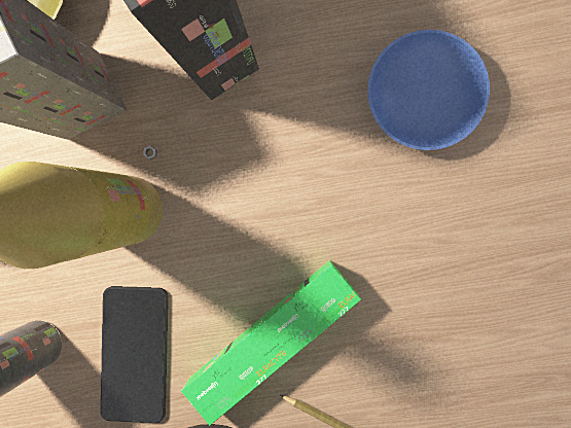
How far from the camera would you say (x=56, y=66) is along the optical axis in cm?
36.7

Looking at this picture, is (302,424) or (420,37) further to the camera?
(302,424)

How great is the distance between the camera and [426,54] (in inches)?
19.04

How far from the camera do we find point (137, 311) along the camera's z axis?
1.655 feet

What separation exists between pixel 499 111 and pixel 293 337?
1.049ft

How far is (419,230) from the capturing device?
49.8 centimetres

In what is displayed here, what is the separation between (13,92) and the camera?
357 millimetres

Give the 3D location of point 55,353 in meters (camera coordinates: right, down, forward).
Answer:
(-0.248, 0.150, 0.499)

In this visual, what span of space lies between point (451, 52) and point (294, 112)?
172 mm

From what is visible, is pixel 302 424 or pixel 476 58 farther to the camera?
pixel 302 424

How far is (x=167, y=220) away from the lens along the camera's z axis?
50.9cm

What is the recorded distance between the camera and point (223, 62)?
42.1cm

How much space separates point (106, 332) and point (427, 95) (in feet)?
1.410

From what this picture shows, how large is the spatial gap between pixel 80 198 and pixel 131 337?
0.233m

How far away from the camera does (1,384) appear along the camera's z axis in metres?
0.410

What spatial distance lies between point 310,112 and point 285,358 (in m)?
0.258

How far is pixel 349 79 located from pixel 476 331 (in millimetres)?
301

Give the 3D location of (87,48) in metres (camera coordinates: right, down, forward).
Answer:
(-0.203, -0.170, 0.472)

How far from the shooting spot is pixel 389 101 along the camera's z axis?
49.0 cm

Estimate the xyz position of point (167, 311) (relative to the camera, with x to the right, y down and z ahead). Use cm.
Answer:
(-12.9, 10.6, 50.7)
